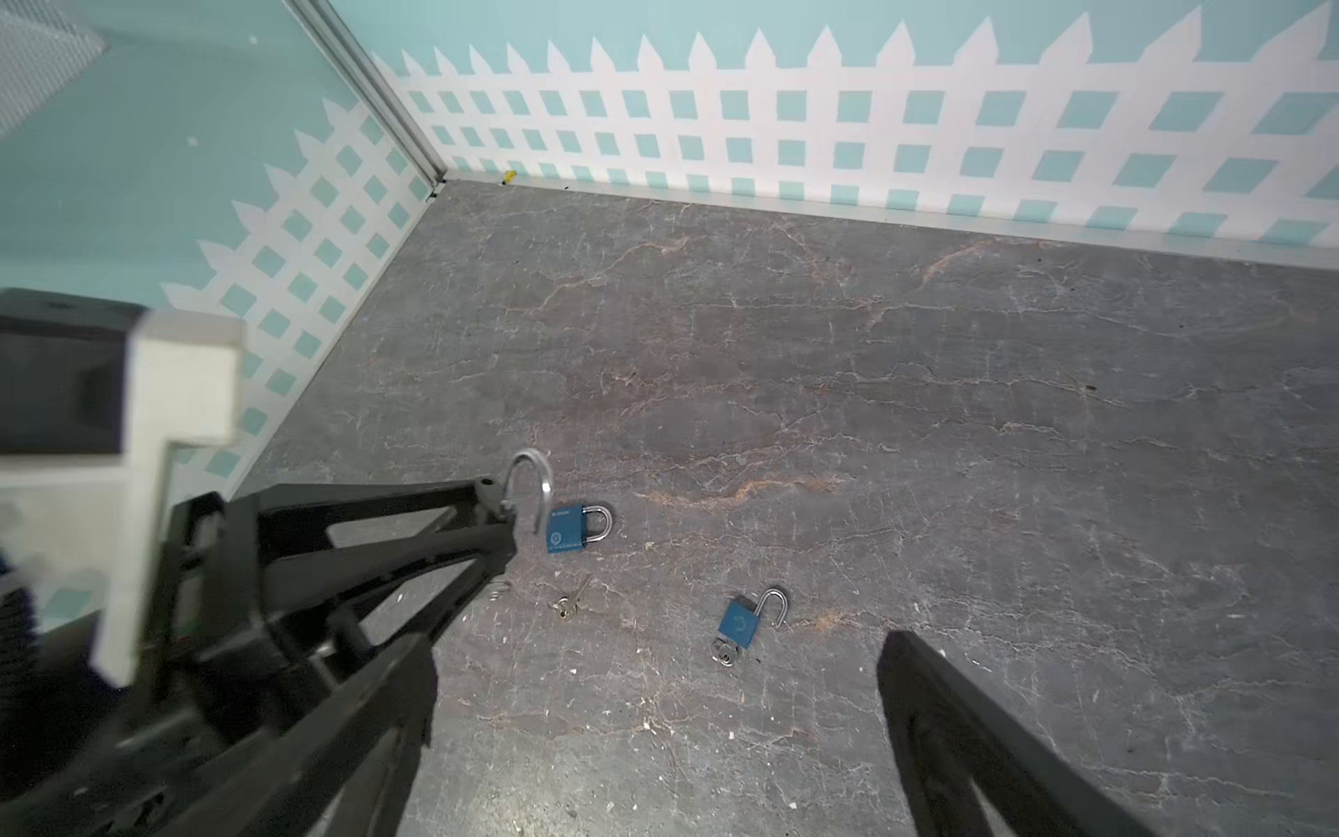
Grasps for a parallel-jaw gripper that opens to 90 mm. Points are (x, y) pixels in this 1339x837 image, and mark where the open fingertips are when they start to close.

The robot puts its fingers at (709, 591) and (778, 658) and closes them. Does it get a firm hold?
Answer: Yes

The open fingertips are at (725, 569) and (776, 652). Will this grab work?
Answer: No

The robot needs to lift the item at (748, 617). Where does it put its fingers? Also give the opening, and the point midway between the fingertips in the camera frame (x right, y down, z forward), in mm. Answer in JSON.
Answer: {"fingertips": [[725, 668], [772, 561]], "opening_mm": 84, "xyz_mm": [72, 157, 369]}

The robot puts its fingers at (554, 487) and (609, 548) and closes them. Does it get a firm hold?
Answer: No

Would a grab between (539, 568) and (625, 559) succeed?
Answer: No

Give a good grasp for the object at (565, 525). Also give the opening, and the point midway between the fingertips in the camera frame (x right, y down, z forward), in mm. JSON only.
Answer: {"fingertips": [[580, 495], [581, 563]], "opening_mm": 59, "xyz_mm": [-72, 111, 436]}

